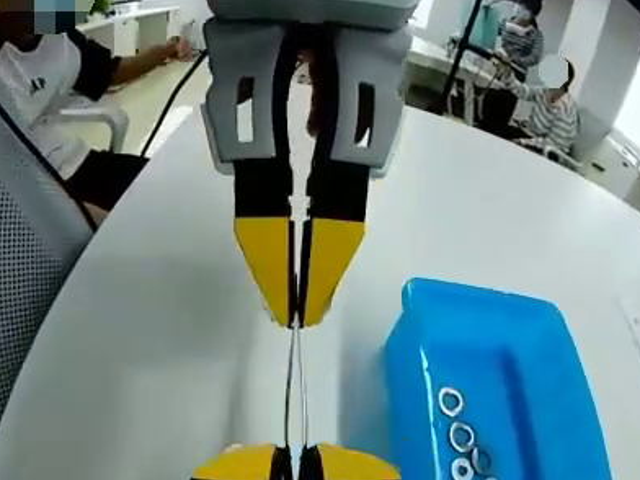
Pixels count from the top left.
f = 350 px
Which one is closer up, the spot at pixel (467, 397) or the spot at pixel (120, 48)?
the spot at pixel (467, 397)

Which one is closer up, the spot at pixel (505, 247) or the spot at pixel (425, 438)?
the spot at pixel (425, 438)

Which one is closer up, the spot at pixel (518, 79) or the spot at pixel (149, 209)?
the spot at pixel (149, 209)

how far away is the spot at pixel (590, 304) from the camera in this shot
11.7in

